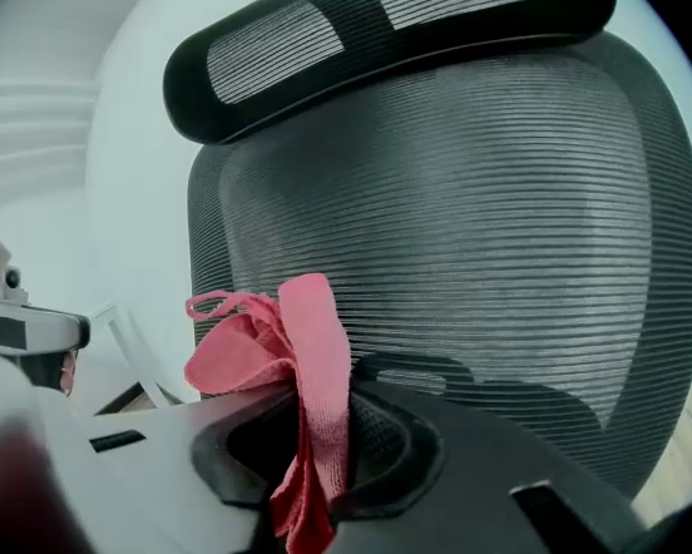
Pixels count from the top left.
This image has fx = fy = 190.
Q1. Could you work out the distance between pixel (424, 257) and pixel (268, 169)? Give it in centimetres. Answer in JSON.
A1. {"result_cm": 14.2}

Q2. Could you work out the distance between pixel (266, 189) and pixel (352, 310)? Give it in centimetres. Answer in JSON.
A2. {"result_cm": 12.3}

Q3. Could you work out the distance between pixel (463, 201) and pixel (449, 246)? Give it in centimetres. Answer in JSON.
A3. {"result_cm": 2.5}

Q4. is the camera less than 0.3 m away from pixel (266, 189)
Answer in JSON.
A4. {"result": true}

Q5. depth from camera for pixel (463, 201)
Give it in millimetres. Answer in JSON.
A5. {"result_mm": 89}

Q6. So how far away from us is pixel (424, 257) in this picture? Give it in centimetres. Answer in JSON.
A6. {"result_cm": 9.9}

